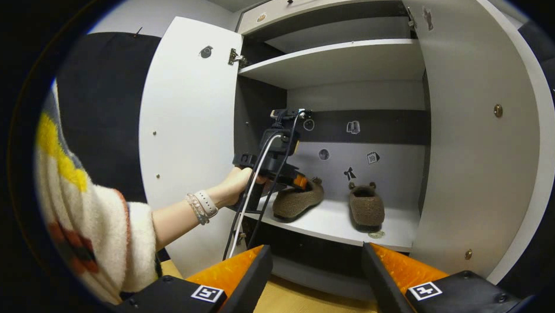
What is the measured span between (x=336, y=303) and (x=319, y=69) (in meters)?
0.811

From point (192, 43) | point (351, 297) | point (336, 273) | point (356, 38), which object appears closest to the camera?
point (351, 297)

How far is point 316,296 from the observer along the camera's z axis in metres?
0.436

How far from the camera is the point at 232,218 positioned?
51.3cm

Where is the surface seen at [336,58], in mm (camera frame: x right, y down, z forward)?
(135, -284, 396)

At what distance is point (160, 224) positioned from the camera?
247 mm

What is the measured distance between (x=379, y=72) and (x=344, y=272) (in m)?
0.681

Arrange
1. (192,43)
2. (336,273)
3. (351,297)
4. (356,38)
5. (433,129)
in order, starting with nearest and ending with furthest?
(433,129) < (351,297) < (192,43) < (336,273) < (356,38)

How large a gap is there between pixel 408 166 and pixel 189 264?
2.351ft

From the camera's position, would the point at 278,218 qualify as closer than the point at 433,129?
No

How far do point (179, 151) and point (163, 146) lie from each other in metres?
0.045

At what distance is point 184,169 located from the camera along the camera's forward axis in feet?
1.345

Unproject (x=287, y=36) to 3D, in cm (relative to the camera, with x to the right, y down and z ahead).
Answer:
(0.8, -48.5, 54.6)

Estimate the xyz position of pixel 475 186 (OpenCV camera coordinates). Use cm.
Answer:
(15.4, 2.6, 8.3)

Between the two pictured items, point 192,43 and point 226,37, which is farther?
point 226,37

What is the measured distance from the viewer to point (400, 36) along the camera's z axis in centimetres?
41.1

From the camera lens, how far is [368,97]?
1.765 ft

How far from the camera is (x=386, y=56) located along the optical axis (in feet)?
1.100

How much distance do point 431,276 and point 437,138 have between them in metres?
0.225

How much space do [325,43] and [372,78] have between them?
25.7 centimetres

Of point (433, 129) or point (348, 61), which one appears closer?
point (433, 129)

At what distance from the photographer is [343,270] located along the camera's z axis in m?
0.432

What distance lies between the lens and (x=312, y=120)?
2.192ft
